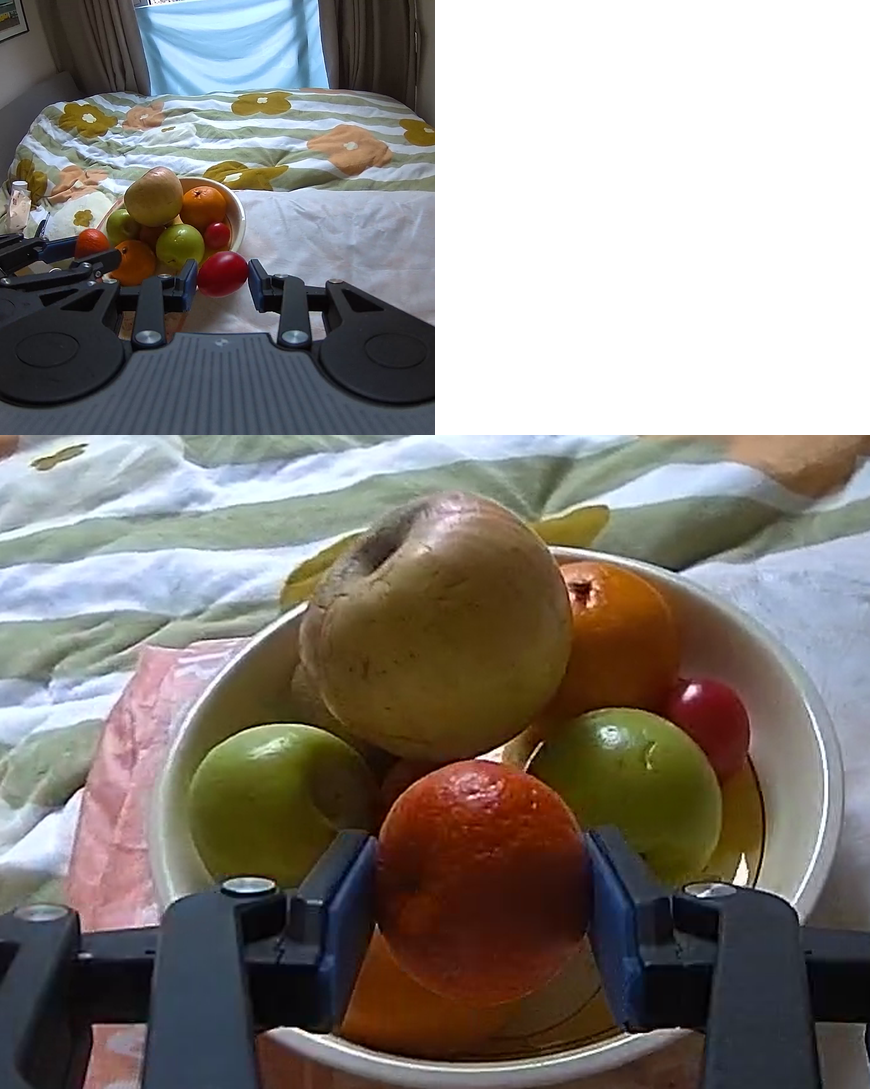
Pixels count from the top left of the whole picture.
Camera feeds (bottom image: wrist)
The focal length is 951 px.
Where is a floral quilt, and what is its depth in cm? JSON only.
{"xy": [121, 464], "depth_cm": 87.6}
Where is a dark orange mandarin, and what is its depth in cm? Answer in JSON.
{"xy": [483, 874], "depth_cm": 13.2}
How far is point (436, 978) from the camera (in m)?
0.138
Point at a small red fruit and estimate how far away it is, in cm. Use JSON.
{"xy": [712, 722], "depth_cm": 27.4}
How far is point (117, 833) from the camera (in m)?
0.290
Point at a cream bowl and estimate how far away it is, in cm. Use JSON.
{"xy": [807, 759], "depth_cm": 26.1}
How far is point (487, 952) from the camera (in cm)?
13.3
